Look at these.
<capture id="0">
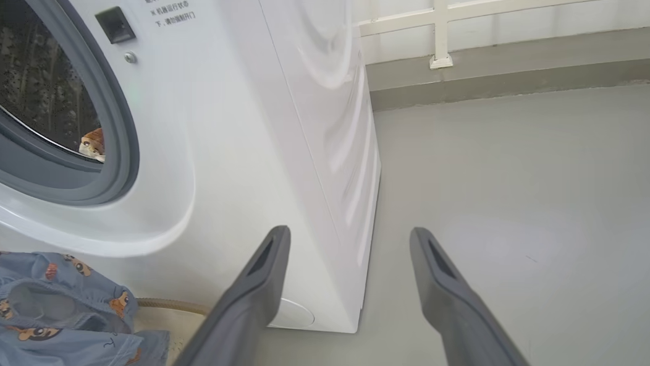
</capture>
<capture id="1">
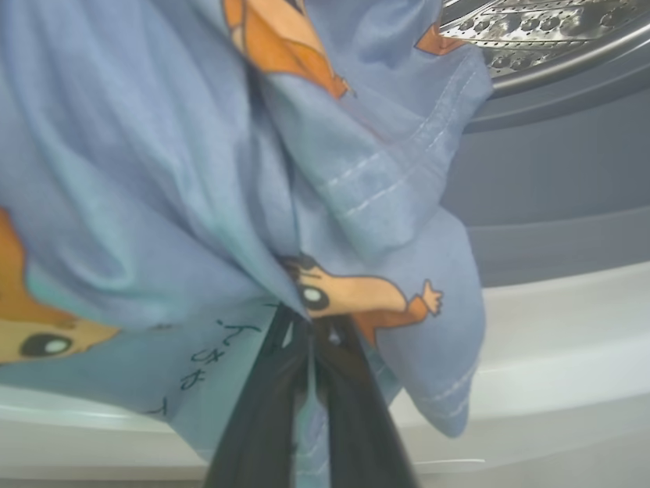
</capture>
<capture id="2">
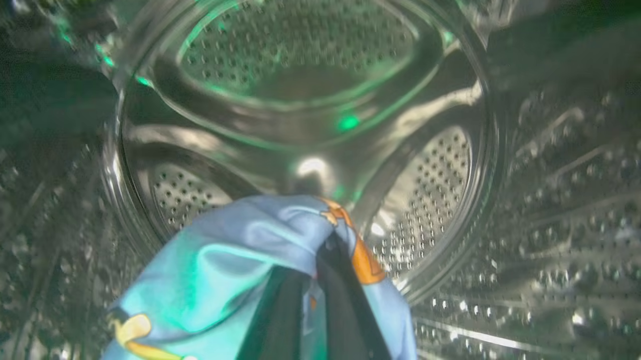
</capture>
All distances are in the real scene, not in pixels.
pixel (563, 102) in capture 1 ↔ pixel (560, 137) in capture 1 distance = 20 mm
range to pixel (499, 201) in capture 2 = 309 mm
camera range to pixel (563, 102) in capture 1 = 146 mm
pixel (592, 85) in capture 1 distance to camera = 144 mm
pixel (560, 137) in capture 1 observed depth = 137 mm
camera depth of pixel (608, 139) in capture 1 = 125 mm
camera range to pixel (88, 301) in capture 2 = 233 mm
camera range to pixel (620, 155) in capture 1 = 120 mm
